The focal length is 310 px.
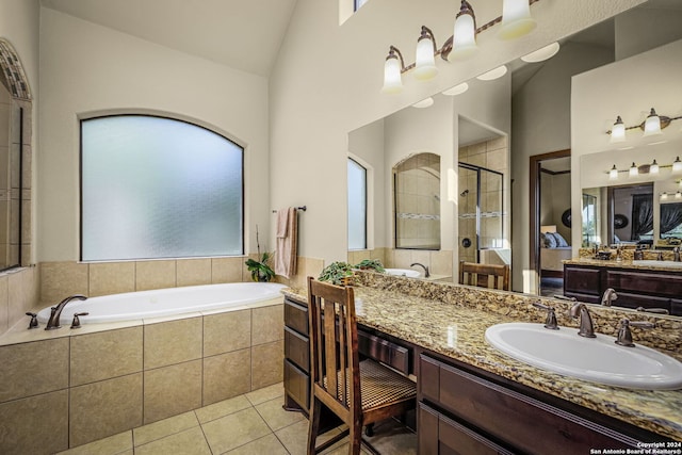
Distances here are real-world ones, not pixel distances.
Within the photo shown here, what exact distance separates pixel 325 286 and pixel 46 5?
133 inches

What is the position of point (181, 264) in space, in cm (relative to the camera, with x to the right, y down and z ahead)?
(-163, 38, 319)

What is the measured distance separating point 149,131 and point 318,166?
1.81 metres

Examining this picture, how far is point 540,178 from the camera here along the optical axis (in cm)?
140

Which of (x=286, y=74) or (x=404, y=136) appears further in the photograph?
(x=286, y=74)

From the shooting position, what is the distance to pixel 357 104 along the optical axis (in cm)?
235

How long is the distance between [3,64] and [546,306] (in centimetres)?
339

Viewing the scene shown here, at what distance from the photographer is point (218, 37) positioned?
3189mm

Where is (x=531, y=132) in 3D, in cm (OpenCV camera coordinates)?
(87, -43, 143)

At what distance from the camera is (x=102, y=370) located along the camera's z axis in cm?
192

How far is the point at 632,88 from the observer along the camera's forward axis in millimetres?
1130

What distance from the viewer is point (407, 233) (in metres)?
2.05

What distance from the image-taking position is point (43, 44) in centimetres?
259

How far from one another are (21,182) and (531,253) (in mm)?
3434

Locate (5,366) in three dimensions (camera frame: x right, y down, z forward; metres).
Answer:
(-1.81, 0.75, 1.69)

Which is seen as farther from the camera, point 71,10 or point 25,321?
point 71,10

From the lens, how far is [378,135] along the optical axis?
2176mm

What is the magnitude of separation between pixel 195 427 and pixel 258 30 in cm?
358

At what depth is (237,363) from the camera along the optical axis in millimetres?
2373

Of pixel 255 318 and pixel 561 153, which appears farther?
pixel 255 318

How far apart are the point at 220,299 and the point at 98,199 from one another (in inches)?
57.3

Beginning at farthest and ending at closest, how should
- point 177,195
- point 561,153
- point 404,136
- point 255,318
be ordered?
point 177,195
point 255,318
point 404,136
point 561,153

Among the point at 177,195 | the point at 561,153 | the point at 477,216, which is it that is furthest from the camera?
the point at 177,195
